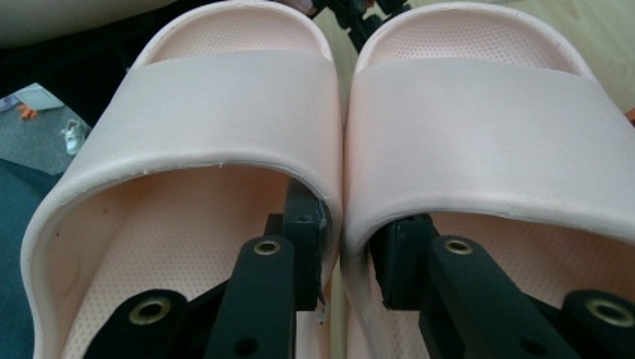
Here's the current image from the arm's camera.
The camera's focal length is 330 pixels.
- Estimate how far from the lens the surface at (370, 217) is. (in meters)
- Somewhere near 0.080 m.
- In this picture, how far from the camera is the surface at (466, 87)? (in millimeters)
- The depth is 93 mm.
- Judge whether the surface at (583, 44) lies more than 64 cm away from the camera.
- No.
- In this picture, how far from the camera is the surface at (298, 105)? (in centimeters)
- About 9.7 cm from the camera.
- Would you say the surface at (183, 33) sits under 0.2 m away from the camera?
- Yes.
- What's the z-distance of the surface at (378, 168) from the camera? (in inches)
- Roughly 3.4 in from the viewpoint.
